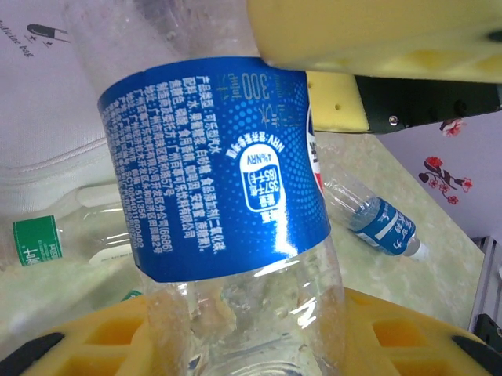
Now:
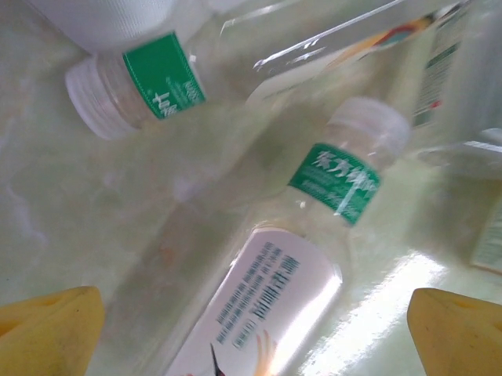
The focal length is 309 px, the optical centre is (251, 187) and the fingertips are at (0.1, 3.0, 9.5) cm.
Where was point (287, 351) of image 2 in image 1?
out of view
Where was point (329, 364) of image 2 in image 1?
out of view
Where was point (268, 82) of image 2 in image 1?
[106, 250]
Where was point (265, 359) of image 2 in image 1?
out of view
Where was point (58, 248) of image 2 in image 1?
out of view
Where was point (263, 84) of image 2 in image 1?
[102, 251]
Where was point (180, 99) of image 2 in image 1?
[43, 254]
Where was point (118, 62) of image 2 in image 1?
[7, 226]
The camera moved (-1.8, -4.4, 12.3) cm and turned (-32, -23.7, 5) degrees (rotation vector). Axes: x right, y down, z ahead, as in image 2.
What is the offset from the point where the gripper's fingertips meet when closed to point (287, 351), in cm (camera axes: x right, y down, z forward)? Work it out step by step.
In image 1: out of view, so can't triangulate
Estimated depth ≈ 13.0 cm
Right of the camera = (x − centre x) × depth / focal length = (287 − 251) × 13.0 / 309 = 1.5 cm
Down from the camera = (y − centre y) × depth / focal length = (351 − 187) × 13.0 / 309 = 6.9 cm
From the fingertips = (right, down, depth) − fingertips = (1.5, 6.9, 13.0) − (0.1, 3.0, 9.5) = (1.4, 3.9, 3.5) cm
Between the fingers? no
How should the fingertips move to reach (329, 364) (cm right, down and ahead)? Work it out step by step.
In image 1: out of view, so can't triangulate
Estimated depth ≈ 19.4 cm
Right of the camera = (x − centre x) × depth / focal length = (329 − 251) × 19.4 / 309 = 4.9 cm
Down from the camera = (y − centre y) × depth / focal length = (364 − 187) × 19.4 / 309 = 11.1 cm
From the fingertips = (right, down, depth) − fingertips = (4.9, 11.1, 19.4) − (0.1, 3.0, 9.5) = (4.8, 8.1, 9.9) cm
Between the fingers? no
